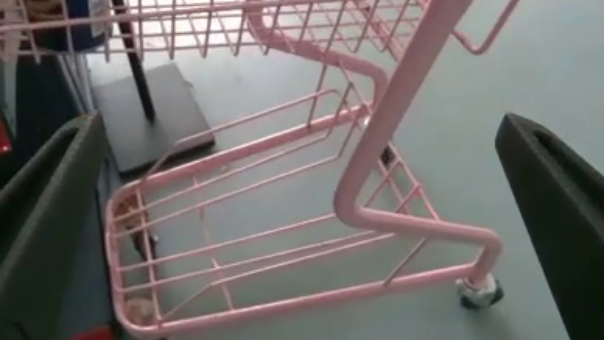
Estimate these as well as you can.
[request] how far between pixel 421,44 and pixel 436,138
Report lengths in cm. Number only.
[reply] 83.2
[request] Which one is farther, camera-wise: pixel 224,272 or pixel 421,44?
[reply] pixel 224,272
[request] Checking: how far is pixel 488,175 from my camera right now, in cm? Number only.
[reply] 116.7
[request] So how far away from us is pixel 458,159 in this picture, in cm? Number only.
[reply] 118.3
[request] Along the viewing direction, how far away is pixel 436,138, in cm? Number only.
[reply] 121.8
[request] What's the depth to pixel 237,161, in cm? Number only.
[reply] 110.4
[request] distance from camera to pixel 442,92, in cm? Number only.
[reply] 130.7
